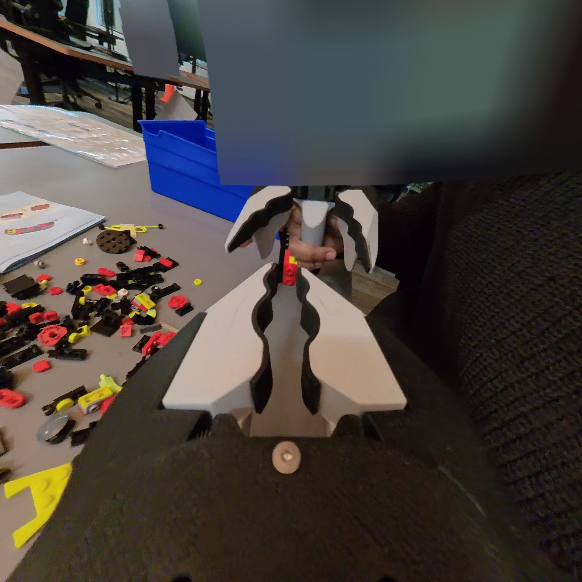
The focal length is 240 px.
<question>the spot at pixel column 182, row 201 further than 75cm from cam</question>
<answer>No</answer>
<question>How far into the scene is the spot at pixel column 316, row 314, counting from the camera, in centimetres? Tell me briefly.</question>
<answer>9.7cm from the camera.</answer>
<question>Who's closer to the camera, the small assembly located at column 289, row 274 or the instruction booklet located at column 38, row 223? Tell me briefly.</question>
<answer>The small assembly, I think.</answer>
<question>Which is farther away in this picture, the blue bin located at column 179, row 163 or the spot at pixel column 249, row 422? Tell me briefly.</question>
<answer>That's the blue bin located at column 179, row 163.</answer>
